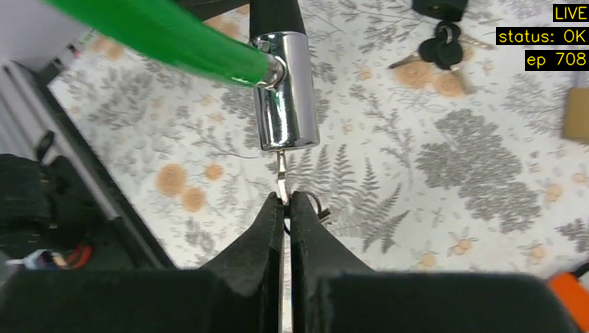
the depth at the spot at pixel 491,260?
36.2 cm.

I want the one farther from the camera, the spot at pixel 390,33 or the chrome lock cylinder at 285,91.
The spot at pixel 390,33.

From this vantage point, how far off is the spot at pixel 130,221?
46.2 cm.

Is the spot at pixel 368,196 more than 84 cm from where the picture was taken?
Nope.

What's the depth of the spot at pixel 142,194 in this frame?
47.2 cm.

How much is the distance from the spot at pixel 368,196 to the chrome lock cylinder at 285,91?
28.9 cm.

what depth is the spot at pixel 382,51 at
44.3 cm.

